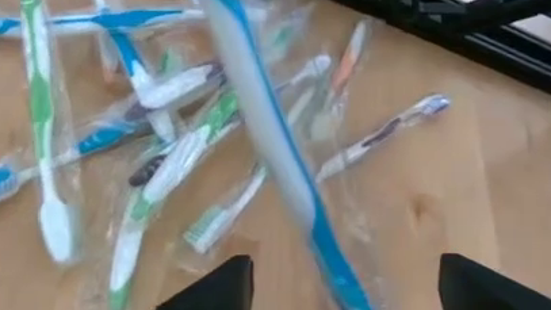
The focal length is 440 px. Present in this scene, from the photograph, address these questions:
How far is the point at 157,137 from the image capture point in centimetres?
27.8

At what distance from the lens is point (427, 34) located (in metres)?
0.452

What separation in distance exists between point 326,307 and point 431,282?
0.269 ft

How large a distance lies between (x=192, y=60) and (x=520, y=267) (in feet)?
0.958

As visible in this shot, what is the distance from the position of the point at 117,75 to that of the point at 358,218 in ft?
0.617

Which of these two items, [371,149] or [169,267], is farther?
[371,149]

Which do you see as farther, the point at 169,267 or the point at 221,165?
the point at 221,165

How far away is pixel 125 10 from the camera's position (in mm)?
328

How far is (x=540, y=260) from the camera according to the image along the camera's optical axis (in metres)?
0.329

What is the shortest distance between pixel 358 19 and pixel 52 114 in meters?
0.299

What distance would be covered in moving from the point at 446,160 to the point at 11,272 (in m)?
0.312

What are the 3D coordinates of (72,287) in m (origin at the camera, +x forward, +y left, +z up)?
(0.218, 0.100, -0.066)

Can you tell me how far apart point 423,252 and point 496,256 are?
0.067m

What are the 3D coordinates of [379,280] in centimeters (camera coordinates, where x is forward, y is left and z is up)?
(27.3, -6.7, -8.1)

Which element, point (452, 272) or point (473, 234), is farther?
point (473, 234)

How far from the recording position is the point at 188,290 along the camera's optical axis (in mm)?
83

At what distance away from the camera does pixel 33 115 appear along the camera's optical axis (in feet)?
0.797

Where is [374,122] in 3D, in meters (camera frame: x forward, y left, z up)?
(0.358, -0.081, 0.026)

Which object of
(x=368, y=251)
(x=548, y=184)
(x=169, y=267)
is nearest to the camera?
(x=169, y=267)

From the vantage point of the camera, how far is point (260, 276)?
25.1 centimetres

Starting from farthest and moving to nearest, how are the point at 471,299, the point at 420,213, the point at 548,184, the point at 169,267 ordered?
the point at 548,184, the point at 420,213, the point at 169,267, the point at 471,299

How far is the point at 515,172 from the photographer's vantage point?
381 millimetres

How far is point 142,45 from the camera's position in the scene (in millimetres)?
303
